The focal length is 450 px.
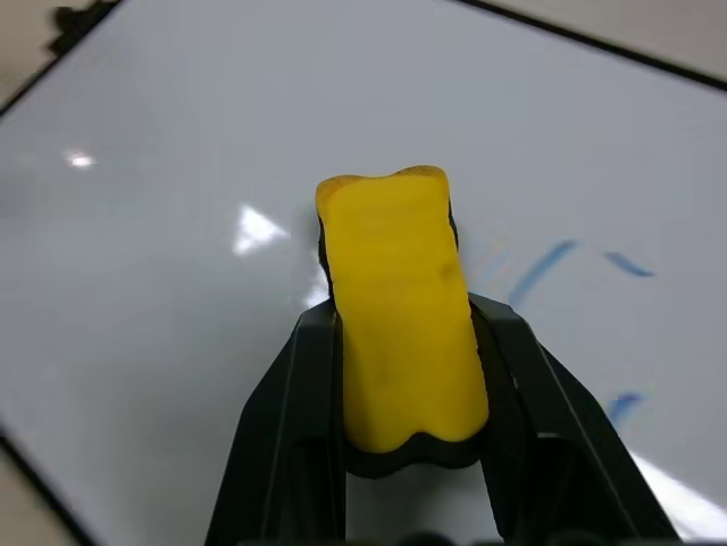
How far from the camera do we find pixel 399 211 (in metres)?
0.103

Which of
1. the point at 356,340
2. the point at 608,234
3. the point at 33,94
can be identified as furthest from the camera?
the point at 33,94

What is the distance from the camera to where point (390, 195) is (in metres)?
0.105

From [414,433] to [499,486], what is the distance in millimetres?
16

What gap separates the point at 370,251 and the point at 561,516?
0.058 m

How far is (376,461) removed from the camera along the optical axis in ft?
0.261

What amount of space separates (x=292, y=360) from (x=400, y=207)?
0.046m

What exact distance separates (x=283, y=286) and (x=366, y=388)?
65 mm

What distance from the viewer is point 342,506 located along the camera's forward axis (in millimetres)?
71

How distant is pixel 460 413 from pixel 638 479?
2.9cm

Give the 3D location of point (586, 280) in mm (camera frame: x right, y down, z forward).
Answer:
(67, 2, 130)

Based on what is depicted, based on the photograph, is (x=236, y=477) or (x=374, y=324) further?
(x=374, y=324)

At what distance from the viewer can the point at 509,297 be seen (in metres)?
0.131

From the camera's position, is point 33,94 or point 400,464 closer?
point 400,464

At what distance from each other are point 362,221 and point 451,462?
0.053 metres

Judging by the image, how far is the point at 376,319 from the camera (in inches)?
3.49

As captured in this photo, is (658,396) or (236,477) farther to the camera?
(658,396)

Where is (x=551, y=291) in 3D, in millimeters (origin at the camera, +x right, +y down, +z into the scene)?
(56, 6, 130)

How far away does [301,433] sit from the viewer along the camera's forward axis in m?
0.062

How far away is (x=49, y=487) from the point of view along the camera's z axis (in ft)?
0.410

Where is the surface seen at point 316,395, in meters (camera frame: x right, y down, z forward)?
(-0.006, 0.018, 0.067)

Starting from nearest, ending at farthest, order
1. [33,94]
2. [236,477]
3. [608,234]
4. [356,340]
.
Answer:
[236,477] → [356,340] → [608,234] → [33,94]

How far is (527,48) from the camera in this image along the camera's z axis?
0.161m
